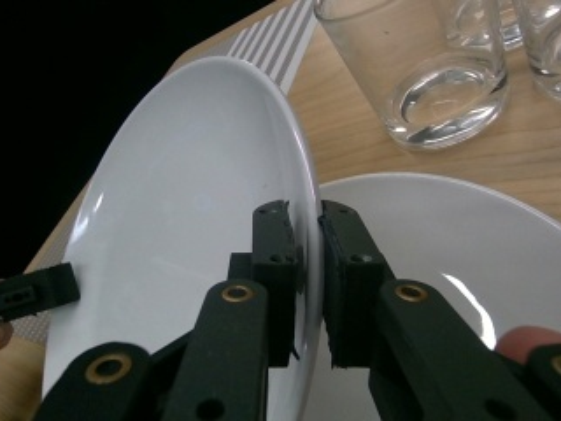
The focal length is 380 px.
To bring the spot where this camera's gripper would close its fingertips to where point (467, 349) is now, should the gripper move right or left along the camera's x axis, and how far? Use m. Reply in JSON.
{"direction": "right", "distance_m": 0.021}

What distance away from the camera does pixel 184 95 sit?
0.193 m

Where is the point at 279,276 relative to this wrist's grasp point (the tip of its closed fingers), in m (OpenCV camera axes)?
(-0.006, 0.006, -0.038)

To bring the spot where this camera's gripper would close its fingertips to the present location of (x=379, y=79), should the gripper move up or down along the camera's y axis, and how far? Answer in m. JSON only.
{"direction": "up", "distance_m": 0.066}

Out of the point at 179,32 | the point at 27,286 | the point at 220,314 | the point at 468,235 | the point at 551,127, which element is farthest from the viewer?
the point at 179,32

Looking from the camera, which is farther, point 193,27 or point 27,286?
point 193,27

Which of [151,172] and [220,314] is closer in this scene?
[220,314]

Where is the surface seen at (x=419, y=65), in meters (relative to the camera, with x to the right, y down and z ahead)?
(0.059, -0.061, 0.162)

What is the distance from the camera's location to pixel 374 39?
0.515 ft

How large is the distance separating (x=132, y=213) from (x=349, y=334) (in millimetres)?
171

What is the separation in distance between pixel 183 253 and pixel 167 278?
1.5 cm

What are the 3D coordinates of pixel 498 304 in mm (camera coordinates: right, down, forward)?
(74, 32, 130)

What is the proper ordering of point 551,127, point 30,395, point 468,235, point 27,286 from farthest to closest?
1. point 30,395
2. point 27,286
3. point 551,127
4. point 468,235

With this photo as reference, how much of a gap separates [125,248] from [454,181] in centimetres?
16.8

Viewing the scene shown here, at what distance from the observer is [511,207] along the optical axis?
13.4 centimetres

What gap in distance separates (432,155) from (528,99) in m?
0.051

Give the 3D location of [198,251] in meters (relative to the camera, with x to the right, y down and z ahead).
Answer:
(-0.040, 0.020, 0.184)

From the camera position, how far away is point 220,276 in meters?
0.172

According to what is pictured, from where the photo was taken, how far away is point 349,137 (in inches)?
9.71

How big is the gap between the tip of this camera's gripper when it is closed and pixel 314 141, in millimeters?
164

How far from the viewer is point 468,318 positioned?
5.40 inches

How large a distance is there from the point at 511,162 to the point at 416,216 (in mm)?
53

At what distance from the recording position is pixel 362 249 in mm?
78

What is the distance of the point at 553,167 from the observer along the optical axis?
0.159 metres

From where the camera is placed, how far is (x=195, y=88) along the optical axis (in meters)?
0.188

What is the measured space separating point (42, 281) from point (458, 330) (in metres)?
0.221

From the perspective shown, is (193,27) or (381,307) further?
(193,27)
